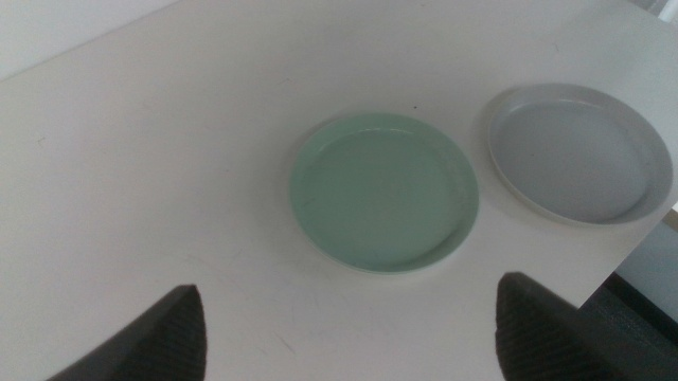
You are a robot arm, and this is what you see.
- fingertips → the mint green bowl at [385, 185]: 356 millimeters
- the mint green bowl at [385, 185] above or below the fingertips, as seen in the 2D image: above
